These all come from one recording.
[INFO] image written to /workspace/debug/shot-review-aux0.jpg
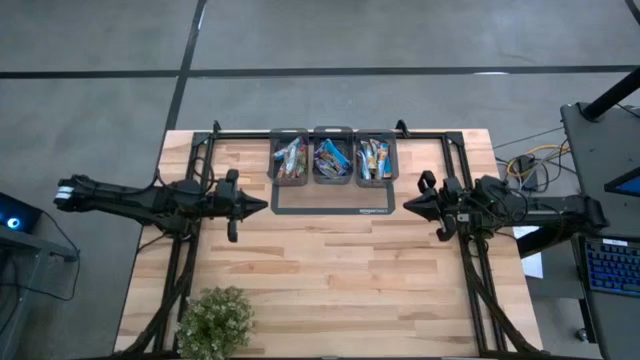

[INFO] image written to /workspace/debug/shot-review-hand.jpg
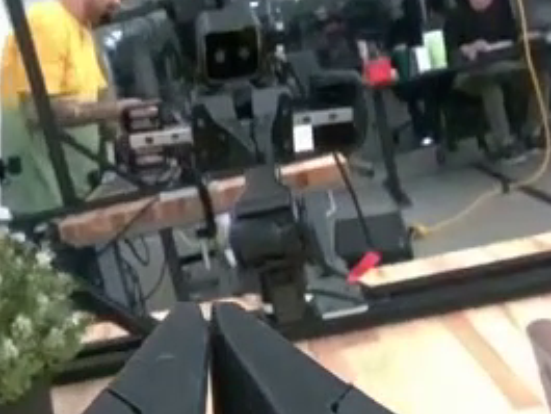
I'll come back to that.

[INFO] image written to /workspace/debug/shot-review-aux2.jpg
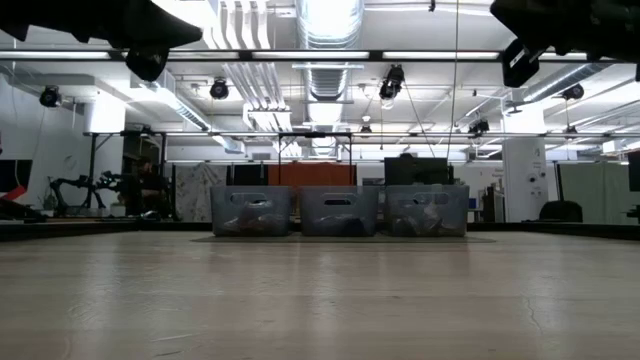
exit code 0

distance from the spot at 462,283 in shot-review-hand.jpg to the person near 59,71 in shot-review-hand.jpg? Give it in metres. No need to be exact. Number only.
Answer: 1.6
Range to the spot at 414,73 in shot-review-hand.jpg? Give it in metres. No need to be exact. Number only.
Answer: 4.5
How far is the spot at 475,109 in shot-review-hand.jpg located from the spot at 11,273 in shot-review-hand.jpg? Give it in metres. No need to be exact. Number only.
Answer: 4.6
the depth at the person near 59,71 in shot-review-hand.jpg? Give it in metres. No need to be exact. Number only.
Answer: 2.0
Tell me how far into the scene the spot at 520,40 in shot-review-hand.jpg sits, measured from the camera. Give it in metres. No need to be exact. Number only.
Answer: 4.6
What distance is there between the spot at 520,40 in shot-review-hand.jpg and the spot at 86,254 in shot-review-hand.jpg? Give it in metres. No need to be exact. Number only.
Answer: 3.6
